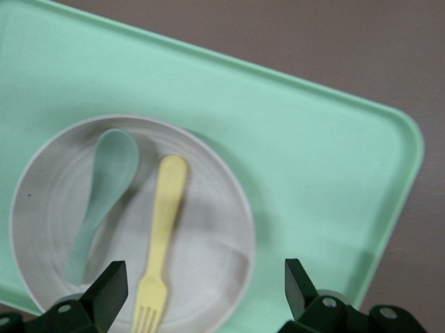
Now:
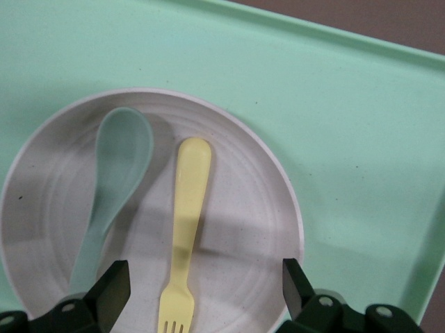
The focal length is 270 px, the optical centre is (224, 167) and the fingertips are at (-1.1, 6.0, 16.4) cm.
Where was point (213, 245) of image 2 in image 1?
[185, 241]
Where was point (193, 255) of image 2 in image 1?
[167, 250]
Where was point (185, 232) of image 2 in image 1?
[162, 230]
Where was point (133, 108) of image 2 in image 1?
[124, 130]
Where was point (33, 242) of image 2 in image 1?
[36, 232]
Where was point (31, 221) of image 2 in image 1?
[36, 215]
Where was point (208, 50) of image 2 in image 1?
[189, 85]
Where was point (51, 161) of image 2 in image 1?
[56, 167]
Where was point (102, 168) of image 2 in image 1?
[97, 176]
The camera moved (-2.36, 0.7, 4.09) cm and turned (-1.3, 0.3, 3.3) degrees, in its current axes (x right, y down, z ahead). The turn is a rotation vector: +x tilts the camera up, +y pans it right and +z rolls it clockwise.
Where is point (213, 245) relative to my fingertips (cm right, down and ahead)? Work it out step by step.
Match in image 1: (185, 241)
Lens distortion: small
Corrected for the turn = (185, 241) rotated by (1.3, -0.3, -3.3) degrees = (188, 237)
Shift in x = 188 - 213 = -25 px
Pixels from centre = 188 - 224 = -36 px
Depth = (focal length * move right - pixels from centre * move ahead) / shift = (270 * (-2.36) - (-36) * 4.09) / (-25) = (-637.2 - (-147.24)) / (-25) = -489.96 / (-25) = 19.6 cm
Right of the camera = (x - centre x) * depth / focal length = (213 - 224) * 19.6 / 270 = -0.8 cm
Down from the camera = (y - centre y) * depth / focal length = (245 - 167) * 19.6 / 270 = 5.7 cm
Offset = (right, down, depth) - fingertips = (-0.8, 5.7, 19.6) - (-1.1, 6.0, 16.4) = (0.3, -0.3, 3.2) cm
If I closed now, would that point be between the fingertips? no
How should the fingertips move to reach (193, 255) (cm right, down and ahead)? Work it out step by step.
Match in image 1: (167, 250)
Lens distortion: small
Corrected for the turn = (167, 250) rotated by (1.3, -0.3, -3.3) degrees = (171, 247)
Shift in x = 171 - 193 = -22 px
Pixels from centre = 171 - 224 = -53 px
Depth = (focal length * move right - pixels from centre * move ahead) / shift = (270 * (-2.36) - (-53) * 4.09) / (-22) = (-637.2 - (-216.77)) / (-22) = -420.43 / (-22) = 19.1 cm
Right of the camera = (x - centre x) * depth / focal length = (193 - 224) * 19.1 / 270 = -2.2 cm
Down from the camera = (y - centre y) * depth / focal length = (255 - 167) * 19.1 / 270 = 6.2 cm
Offset = (right, down, depth) - fingertips = (-2.2, 6.2, 19.1) - (-1.1, 6.0, 16.4) = (-1.1, 0.2, 2.7) cm
If I closed now, would that point be between the fingertips? no
